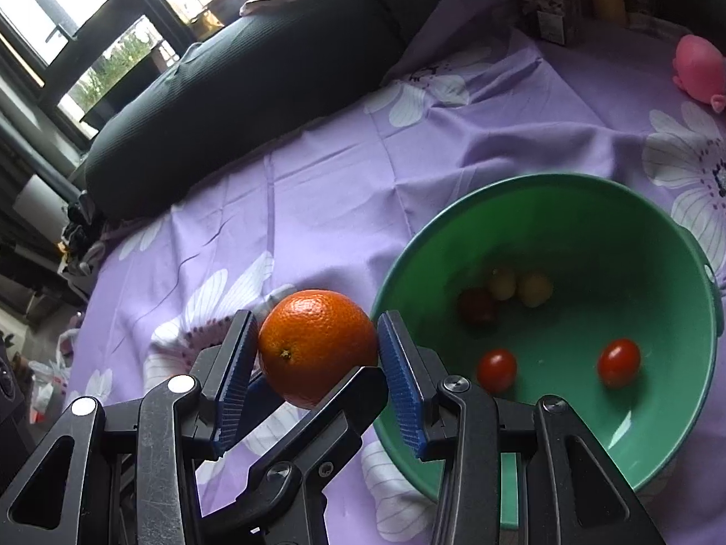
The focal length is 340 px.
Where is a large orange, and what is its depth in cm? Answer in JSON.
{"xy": [315, 335], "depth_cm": 10.9}
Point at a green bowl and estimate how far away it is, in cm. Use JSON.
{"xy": [608, 247], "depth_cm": 16.8}
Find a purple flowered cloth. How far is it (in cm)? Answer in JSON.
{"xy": [482, 104], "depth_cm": 36.1}
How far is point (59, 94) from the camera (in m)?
1.047
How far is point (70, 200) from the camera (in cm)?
108.7
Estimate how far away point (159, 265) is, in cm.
52.0
